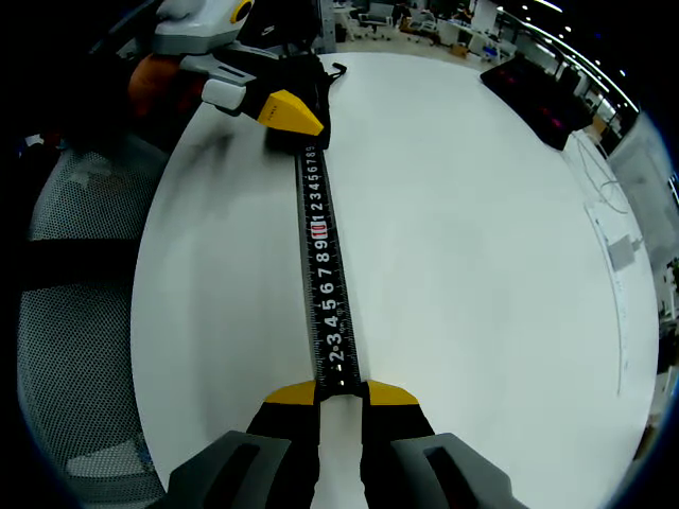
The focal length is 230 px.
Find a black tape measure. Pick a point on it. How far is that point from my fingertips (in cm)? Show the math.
Where the fingertips would meet: pixel (349, 373), depth ~ 12.5 cm
Black tape measure: pixel (331, 329), depth ~ 11.7 cm
Ahead = object depth - fingertip depth = 11.7 - 12.5 = -0.8 cm
Right of the fingertips ~ -1.0 cm
Down from the fingertips ~ -3.0 cm
Distance = sqrt(ahead**2 + right**2 + down**2) = sqrt((-0.8)**2 + (-1.0)**2 + (-3.0)**2) = 3.3 cm
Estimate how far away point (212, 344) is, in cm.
13.3
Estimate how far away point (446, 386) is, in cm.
12.1
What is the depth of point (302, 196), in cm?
14.8
